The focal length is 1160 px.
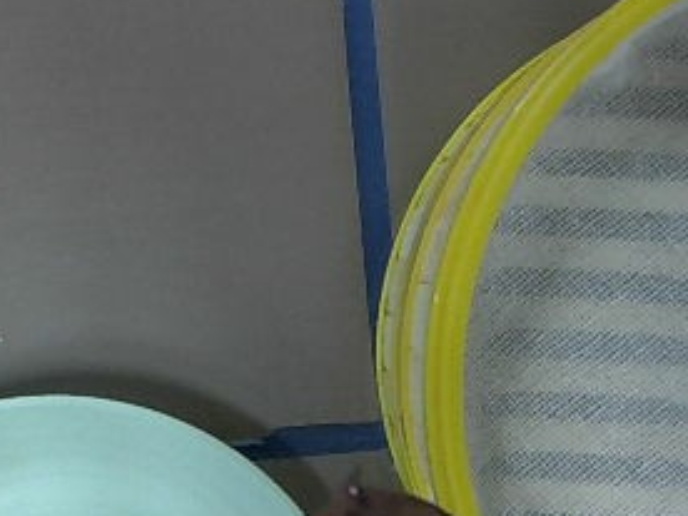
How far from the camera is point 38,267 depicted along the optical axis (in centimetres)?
38.5

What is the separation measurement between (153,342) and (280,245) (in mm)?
54

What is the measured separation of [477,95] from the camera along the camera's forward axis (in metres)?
0.394

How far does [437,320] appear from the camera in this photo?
27.3cm

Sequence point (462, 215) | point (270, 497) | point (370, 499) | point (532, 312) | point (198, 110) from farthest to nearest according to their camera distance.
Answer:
point (198, 110), point (270, 497), point (532, 312), point (462, 215), point (370, 499)

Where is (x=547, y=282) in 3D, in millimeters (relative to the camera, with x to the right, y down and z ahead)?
(53, 7, 304)

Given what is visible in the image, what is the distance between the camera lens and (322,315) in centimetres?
39.1

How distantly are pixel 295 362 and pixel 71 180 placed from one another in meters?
0.097

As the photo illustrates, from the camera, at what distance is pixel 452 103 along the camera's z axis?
15.51 inches

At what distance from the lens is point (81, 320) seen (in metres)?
0.386

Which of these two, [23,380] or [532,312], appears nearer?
[532,312]

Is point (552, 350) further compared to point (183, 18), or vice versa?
point (183, 18)

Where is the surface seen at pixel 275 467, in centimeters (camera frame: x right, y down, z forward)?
(-2.3, 7.1, 38.9)

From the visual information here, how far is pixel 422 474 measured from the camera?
0.968ft

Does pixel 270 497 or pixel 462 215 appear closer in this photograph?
pixel 462 215

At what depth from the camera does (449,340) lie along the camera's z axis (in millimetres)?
273

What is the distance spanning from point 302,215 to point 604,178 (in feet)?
0.393

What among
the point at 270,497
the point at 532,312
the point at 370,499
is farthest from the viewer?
the point at 270,497

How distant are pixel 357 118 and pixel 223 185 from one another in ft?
0.167

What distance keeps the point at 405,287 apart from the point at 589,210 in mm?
60

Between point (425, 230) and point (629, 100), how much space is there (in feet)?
0.215

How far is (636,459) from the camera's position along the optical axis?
1.010ft

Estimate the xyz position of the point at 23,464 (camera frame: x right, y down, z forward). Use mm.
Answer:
(-105, 68, 375)
